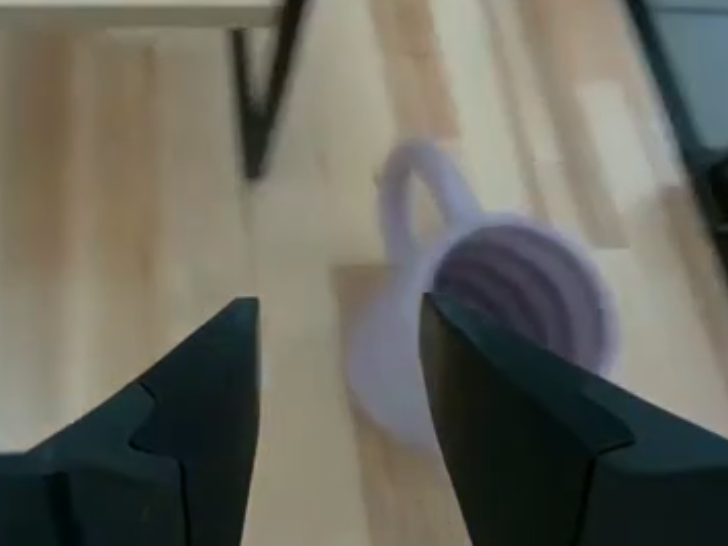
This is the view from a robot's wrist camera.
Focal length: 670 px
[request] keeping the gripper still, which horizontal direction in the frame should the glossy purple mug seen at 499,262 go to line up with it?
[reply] left
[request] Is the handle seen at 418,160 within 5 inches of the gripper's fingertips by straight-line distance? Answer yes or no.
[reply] no
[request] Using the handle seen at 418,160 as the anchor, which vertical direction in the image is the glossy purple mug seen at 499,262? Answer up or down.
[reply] down
